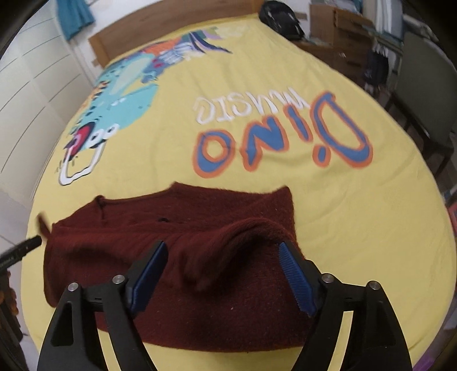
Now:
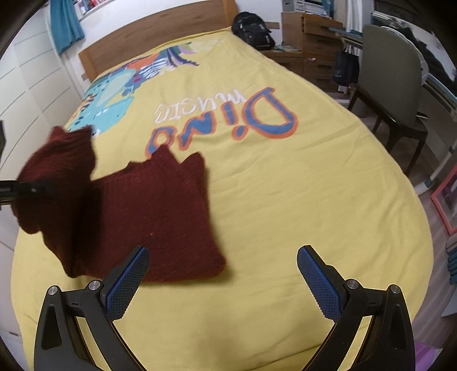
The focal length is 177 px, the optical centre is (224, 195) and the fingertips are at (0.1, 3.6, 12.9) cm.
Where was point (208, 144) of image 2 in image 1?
[284, 167]
